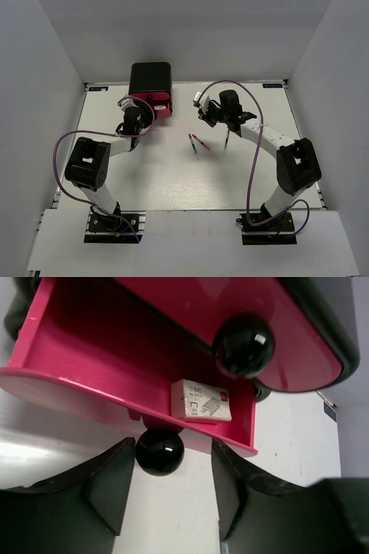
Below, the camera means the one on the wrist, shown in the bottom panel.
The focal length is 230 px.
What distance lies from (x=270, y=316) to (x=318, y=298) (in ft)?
0.070

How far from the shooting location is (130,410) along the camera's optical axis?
4.70 inches

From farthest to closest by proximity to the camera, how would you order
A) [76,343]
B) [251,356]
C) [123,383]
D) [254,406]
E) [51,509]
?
[254,406] → [123,383] → [76,343] → [251,356] → [51,509]

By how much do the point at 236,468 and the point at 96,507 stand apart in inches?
2.22

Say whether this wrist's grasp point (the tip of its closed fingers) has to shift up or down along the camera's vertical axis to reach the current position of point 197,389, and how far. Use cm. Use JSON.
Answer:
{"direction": "up", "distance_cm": 3.9}

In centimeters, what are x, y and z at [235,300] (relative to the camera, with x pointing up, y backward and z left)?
(5.6, -10.7, -2.6)

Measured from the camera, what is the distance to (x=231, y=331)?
0.109m

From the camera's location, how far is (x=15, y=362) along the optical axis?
0.100m

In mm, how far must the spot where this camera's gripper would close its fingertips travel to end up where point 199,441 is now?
30

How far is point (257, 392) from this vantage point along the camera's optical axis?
199 millimetres

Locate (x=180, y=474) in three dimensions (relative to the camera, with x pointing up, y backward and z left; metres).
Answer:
(-0.068, -0.270, -0.001)

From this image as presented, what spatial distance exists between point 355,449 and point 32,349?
0.845 m

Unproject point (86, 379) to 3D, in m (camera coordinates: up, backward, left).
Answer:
(0.024, -0.142, 0.059)

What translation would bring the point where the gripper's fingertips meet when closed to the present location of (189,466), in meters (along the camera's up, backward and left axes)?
(-0.044, -0.132, -0.017)

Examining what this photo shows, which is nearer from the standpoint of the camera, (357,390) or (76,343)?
(76,343)

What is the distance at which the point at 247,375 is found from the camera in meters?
0.119

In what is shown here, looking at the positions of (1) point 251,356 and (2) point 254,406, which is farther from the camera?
(2) point 254,406

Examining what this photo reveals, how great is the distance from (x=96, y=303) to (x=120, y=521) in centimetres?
13.7

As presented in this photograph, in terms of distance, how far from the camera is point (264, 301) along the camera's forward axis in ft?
0.348

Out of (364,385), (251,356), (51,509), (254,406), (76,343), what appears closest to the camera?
(51,509)

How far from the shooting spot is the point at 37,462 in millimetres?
179

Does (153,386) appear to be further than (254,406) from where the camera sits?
No

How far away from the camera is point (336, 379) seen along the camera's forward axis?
15.7 centimetres

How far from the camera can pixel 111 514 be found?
10.3 centimetres

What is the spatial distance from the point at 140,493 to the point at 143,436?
116 millimetres

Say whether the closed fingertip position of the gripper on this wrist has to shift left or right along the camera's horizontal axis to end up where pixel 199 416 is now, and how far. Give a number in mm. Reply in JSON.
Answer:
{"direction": "right", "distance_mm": 20}

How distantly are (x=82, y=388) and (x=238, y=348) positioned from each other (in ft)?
0.244
